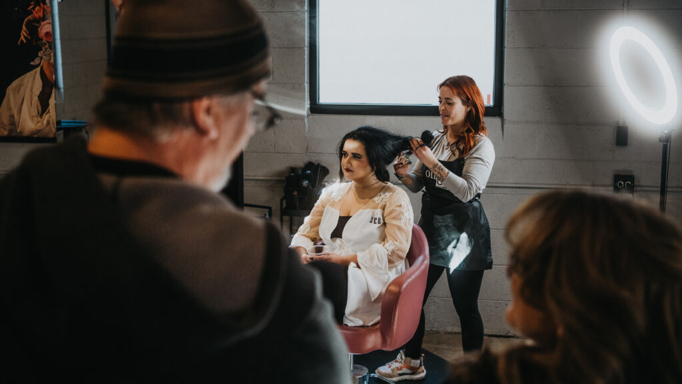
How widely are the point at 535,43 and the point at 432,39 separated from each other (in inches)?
23.2

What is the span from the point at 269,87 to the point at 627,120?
2.12 meters

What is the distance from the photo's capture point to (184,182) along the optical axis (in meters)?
0.62

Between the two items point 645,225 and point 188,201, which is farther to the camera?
point 645,225

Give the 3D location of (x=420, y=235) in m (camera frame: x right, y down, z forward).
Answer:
(0.37, 0.20, 2.71)

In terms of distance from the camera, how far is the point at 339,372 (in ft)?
2.28

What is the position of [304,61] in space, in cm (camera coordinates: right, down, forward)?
(-22, -80, 352)

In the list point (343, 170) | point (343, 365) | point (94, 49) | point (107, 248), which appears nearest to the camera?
point (107, 248)

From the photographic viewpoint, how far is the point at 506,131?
340cm

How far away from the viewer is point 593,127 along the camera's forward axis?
11.0ft

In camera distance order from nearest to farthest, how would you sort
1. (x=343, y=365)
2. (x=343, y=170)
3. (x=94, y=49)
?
1. (x=343, y=365)
2. (x=343, y=170)
3. (x=94, y=49)

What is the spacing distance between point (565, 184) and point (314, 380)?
3.07 metres

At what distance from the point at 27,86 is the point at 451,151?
9.13 feet

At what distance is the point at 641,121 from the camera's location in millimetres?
3289

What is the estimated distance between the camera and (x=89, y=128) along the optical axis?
830 millimetres

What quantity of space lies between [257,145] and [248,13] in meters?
2.98

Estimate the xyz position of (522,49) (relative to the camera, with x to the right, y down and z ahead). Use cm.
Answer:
(104, -82, 333)

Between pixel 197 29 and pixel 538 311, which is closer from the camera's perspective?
pixel 197 29

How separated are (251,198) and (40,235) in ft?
10.4

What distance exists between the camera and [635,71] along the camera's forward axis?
3254mm

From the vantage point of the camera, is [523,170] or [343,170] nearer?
[343,170]

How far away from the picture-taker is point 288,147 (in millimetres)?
3602

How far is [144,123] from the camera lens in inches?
25.3
